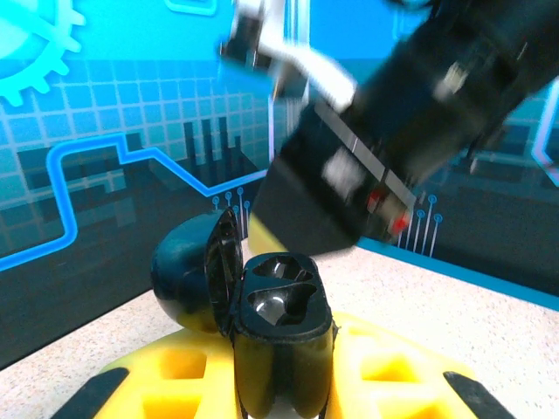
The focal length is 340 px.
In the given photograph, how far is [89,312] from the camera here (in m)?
0.561

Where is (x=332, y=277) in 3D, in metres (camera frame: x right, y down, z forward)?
(0.106, 0.136, 0.680)

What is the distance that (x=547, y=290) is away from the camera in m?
0.633

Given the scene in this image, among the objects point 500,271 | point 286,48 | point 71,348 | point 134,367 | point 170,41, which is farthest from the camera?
point 500,271

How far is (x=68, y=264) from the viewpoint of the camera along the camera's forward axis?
51.8 cm

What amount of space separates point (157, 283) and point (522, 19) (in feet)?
0.476

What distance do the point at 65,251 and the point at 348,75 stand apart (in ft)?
2.113

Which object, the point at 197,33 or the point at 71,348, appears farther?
the point at 197,33

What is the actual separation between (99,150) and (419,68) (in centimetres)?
50.7

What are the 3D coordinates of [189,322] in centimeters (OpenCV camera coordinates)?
(-1.9, 2.3, 7.0)

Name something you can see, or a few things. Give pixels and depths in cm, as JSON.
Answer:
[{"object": "open black case", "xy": [278, 305], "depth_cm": 7.5}]

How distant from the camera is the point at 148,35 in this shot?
0.538 metres

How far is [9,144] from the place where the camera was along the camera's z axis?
429 mm

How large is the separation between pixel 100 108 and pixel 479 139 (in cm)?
52.0

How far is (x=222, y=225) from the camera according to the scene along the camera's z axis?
0.087 m

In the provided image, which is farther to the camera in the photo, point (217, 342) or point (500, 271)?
point (500, 271)

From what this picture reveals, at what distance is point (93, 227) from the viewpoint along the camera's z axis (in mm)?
536

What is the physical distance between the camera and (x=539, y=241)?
618 mm
